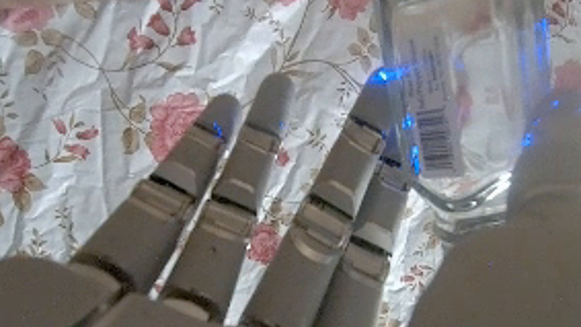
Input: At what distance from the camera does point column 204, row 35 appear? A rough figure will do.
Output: approx. 0.58 meters
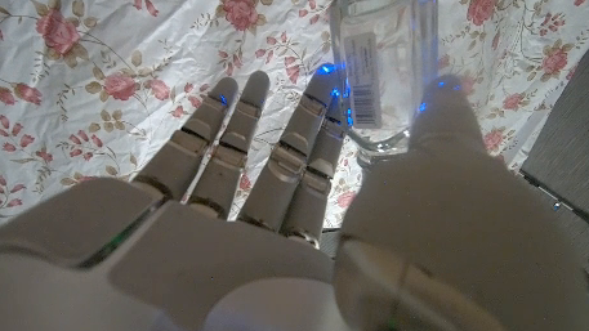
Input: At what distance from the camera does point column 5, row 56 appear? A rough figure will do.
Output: approx. 0.41 meters
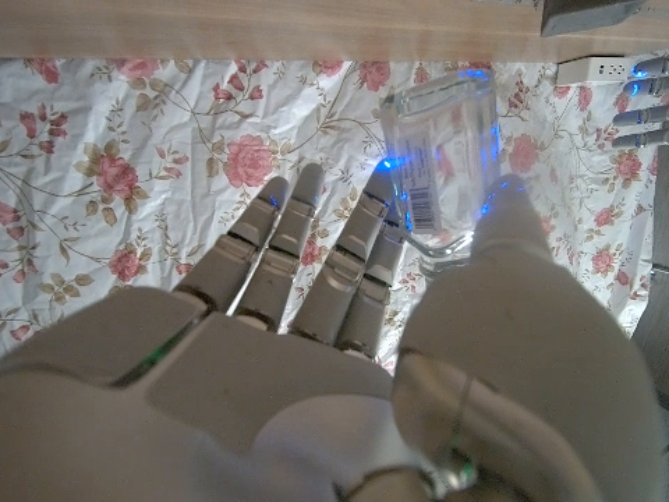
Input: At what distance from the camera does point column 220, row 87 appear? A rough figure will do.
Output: approx. 0.50 meters
